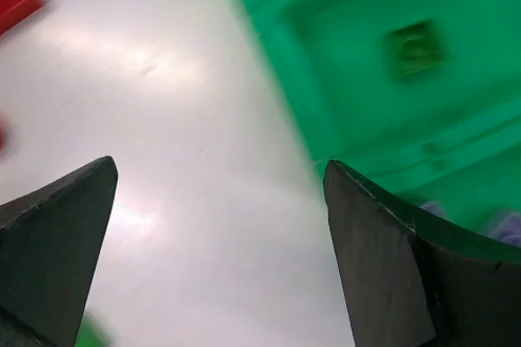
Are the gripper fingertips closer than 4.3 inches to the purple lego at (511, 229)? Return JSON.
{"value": false}

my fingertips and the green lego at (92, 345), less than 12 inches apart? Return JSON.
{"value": true}

